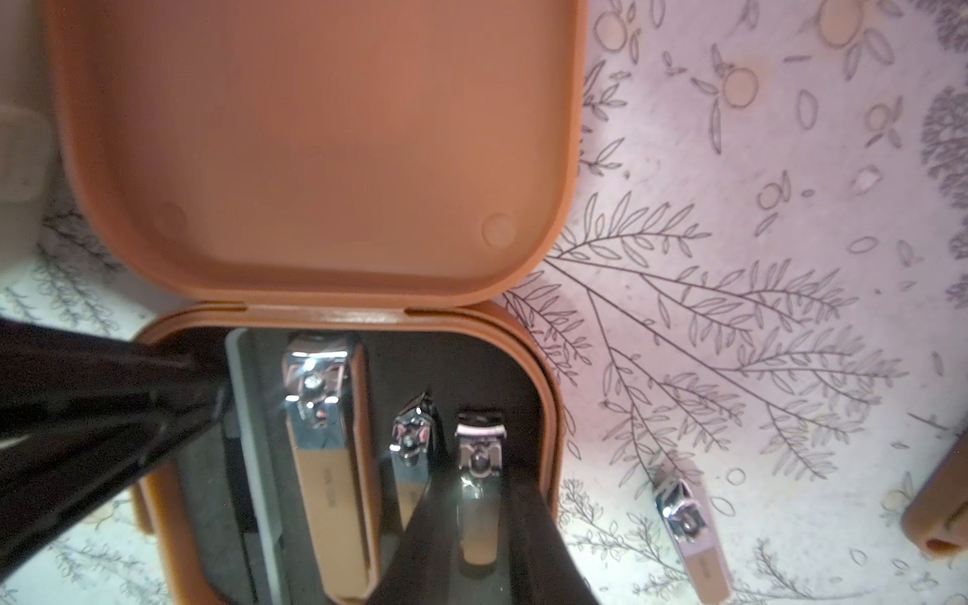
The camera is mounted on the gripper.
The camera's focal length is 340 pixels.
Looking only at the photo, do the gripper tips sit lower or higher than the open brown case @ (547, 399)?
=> lower
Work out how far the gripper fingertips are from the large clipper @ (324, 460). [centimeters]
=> around 4.2 cm
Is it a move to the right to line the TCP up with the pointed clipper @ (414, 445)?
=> no
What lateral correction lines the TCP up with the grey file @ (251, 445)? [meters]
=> 0.063 m to the left
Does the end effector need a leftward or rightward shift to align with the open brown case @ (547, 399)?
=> right
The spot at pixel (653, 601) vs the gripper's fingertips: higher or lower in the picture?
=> lower
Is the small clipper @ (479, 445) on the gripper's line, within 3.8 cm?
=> yes
